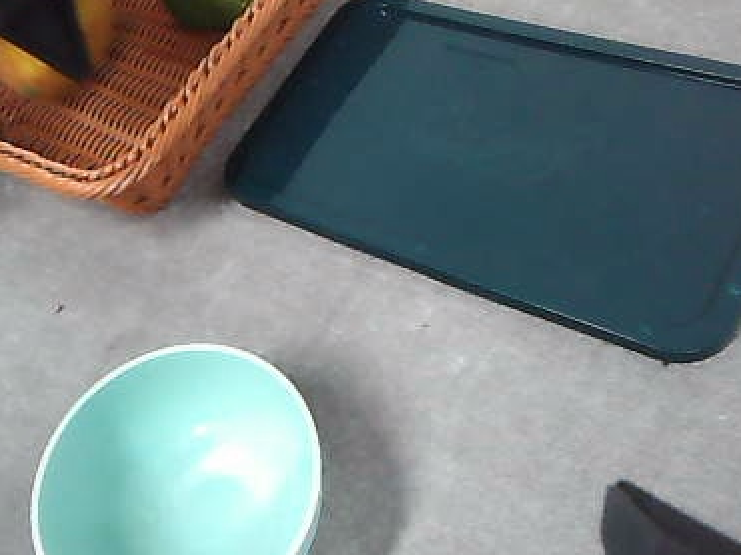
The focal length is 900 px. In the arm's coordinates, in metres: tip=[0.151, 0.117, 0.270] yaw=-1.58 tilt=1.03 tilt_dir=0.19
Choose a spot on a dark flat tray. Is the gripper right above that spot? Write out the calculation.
Dark flat tray: pixel (537, 167)
Going straight down, the gripper lands: below the picture
Offset right in the picture ~ 0.061 m
Offset up in the picture ~ 0.268 m
Picture right, in the arm's axes = (cos(yaw), sin(yaw)) = (cos(-1.58), sin(-1.58)) = (-0.009, -1.000)
Picture up, in the arm's axes = (-sin(yaw), cos(yaw)) = (1.000, -0.009)
Move = offset right * picture right + offset up * picture up = 0.061 * (-0.009, -1.000) + 0.268 * (1.000, -0.009) = (0.267, -0.063) m
New position = tip + move = (0.151, 0.117) + (0.267, -0.063) = (0.418, 0.054) m
Distance to move = sqrt(0.267**2 + (-0.063)**2) = 0.274 m
Lined up (within 0.02 m)? 0.274 >= 0.02, so no
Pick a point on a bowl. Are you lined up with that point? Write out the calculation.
Bowl: pixel (177, 489)
Going straight down, the gripper lands: below the picture
Offset right in the picture ~ -0.123 m
Offset up in the picture ~ 0.121 m
Picture right, in the arm's axes = (cos(yaw), sin(yaw)) = (cos(-1.58), sin(-1.58)) = (-0.009, -1.000)
Picture up, in the arm's axes = (-sin(yaw), cos(yaw)) = (1.000, -0.009)
Move = offset right * picture right + offset up * picture up = -0.123 * (-0.009, -1.000) + 0.121 * (1.000, -0.009) = (0.122, 0.122) m
New position = tip + move = (0.151, 0.117) + (0.122, 0.122) = (0.273, 0.239) m
Distance to move = sqrt(0.122**2 + 0.122**2) = 0.173 m
Lined up (within 0.02 m)? 0.173 >= 0.02, so no
